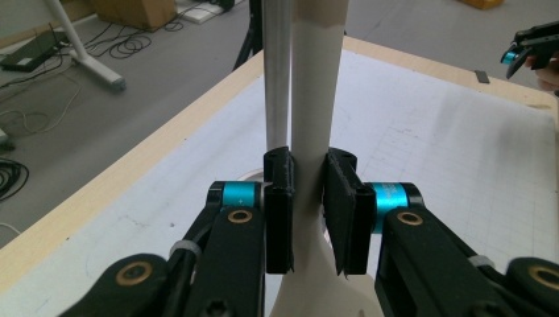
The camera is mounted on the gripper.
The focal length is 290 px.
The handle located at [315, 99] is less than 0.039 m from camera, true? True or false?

False.

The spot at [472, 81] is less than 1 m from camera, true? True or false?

True.

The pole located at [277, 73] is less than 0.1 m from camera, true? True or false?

False.

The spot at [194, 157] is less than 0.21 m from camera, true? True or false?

False.

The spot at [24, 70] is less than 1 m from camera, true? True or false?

False.

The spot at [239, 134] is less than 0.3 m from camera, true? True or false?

False.

